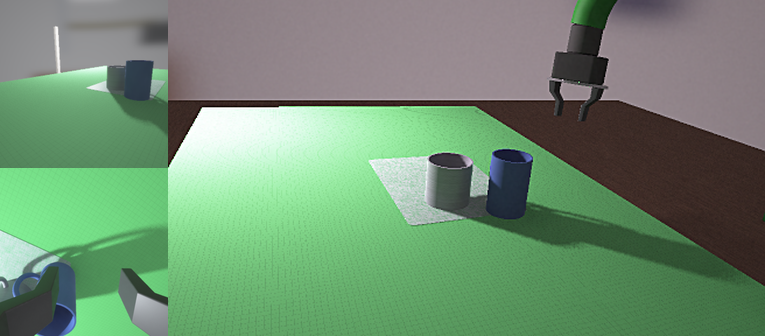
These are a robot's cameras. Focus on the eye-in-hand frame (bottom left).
**Question:** is the camera less than 10 centimeters away from the mug at <64, 299>
**Answer:** nope

**Question:** Tell me how far into the scene pixel <94, 220> sits, measured from the camera. Report lengths in cm.
**Answer:** It's 26.7 centimeters away.

**Question:** Which sits further from the lens, pixel <166, 285> or pixel <25, 195>?
**Answer:** Pixel <166, 285> is farther.

